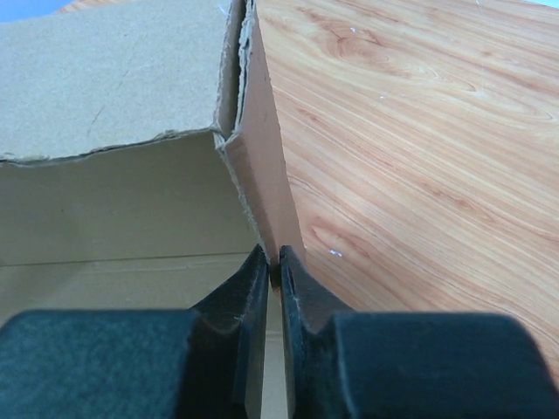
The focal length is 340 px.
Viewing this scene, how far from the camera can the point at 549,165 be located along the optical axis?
0.828 feet

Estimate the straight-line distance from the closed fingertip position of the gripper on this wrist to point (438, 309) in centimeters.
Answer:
13.4

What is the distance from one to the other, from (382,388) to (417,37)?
0.402 metres

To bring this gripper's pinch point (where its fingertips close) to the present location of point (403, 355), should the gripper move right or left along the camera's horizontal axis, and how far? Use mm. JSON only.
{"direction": "right", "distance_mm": 18}

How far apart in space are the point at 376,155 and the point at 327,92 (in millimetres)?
90

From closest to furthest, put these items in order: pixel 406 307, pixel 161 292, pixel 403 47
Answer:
pixel 406 307 → pixel 161 292 → pixel 403 47

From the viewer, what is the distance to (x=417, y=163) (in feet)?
0.893

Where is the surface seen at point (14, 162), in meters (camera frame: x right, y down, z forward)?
(-0.067, -0.011, 0.085)

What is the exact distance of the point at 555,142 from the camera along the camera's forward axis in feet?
0.860

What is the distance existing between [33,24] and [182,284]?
17.7cm

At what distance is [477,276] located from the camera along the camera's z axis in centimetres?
22.0

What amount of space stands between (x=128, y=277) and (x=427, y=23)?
38.7 centimetres

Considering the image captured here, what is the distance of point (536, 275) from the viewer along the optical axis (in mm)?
214

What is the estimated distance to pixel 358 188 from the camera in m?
0.268

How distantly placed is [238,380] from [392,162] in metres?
0.246

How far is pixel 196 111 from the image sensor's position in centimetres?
7.8

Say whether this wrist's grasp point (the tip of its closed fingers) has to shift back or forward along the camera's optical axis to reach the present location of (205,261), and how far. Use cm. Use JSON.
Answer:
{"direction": "forward", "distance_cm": 10.0}

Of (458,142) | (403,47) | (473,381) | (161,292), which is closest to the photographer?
(473,381)

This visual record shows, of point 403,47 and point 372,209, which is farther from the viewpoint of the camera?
point 403,47

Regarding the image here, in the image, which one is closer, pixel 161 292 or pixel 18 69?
pixel 18 69

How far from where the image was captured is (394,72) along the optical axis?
0.331m

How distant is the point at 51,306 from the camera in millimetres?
253

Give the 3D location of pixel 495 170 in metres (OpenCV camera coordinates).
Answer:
(0.167, -0.028, 0.258)

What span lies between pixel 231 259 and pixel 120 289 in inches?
3.38

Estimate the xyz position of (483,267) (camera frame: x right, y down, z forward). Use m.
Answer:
(0.136, 0.040, 0.222)

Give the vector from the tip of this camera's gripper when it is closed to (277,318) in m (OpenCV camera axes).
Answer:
(0.007, 0.053, 0.072)

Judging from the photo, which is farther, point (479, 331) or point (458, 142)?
point (458, 142)
